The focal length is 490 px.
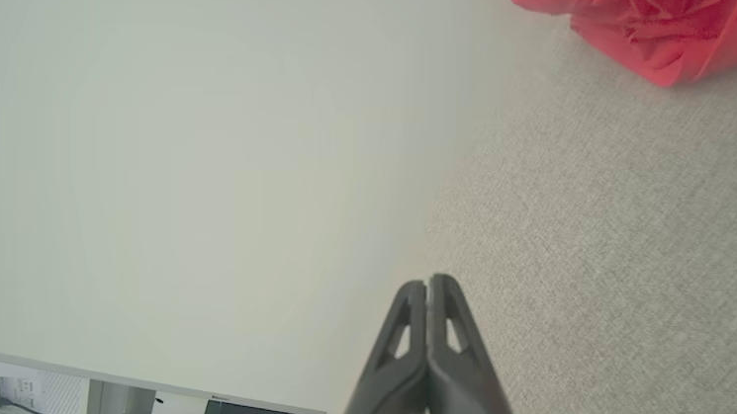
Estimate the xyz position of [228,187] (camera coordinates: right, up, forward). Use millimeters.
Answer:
(-208, 29, 750)

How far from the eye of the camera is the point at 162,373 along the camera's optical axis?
900mm

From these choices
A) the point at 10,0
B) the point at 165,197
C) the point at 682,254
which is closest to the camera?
the point at 682,254

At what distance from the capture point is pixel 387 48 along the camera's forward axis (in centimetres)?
66.9

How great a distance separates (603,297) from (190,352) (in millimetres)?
834

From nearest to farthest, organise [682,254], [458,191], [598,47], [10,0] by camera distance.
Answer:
[682,254], [598,47], [458,191], [10,0]

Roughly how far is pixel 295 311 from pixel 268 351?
10.0cm

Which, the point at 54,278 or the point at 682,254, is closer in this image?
the point at 682,254

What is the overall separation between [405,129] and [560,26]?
43.5cm

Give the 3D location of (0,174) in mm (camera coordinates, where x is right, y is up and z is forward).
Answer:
(-506, 45, 713)

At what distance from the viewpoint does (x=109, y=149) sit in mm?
710

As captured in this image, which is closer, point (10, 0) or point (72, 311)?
point (10, 0)

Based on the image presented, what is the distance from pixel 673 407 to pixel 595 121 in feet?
0.441

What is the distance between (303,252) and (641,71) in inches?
26.19

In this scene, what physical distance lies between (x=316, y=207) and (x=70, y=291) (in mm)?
408

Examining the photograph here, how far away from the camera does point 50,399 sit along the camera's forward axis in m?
1.130

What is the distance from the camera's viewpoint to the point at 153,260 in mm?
795

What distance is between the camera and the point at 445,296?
0.096 metres

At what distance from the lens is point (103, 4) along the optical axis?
0.625 meters

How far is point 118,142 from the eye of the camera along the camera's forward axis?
70.7cm

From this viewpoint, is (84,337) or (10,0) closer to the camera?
(10,0)

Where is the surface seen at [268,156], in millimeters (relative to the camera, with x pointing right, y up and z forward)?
(-146, 74, 734)

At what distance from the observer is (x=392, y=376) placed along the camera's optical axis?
7.7 centimetres
